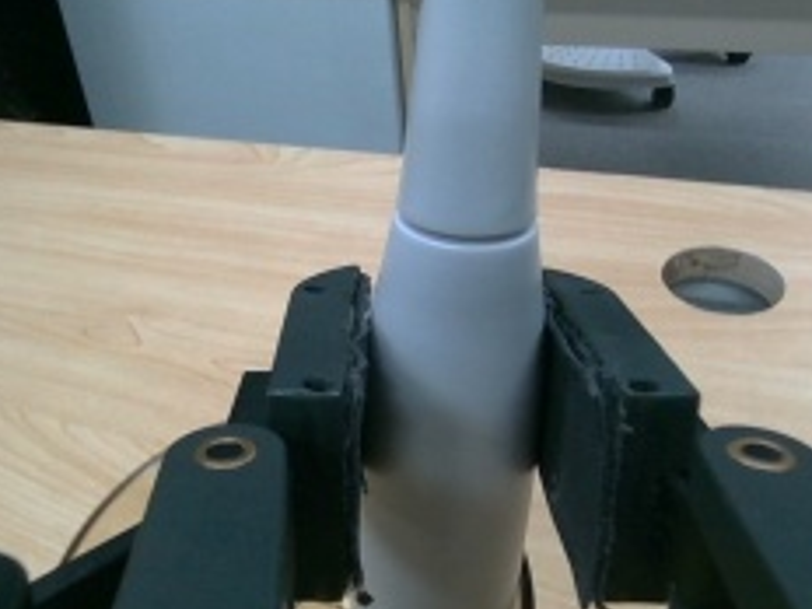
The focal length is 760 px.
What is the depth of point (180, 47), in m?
1.52
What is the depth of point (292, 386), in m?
0.07
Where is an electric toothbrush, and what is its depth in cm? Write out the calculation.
Pixel: (456, 299)
Edge pixels: (377, 279), (541, 288)
Apparent size = sqrt((541 - 377)^2 + (288 - 279)^2) = 164 px
Physical size: about 1.9 cm
Depth = focal length * physical size / apparent size = 760 * 1.9 / 164 = 8.8 cm
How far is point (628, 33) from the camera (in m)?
1.26
